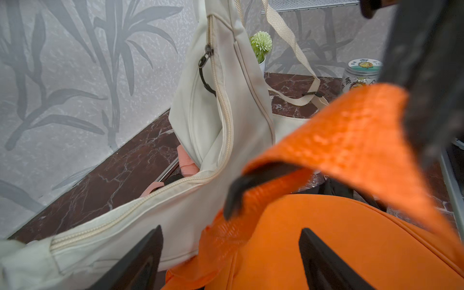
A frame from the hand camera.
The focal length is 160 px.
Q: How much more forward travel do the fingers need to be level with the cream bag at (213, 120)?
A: 0.123 m.
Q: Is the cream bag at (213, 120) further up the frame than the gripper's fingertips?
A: Yes.
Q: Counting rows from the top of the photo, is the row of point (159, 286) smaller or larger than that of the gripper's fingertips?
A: Larger.
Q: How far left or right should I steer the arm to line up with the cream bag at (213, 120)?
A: Left: 0.021 m.
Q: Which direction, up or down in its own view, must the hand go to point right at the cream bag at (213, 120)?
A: Up.
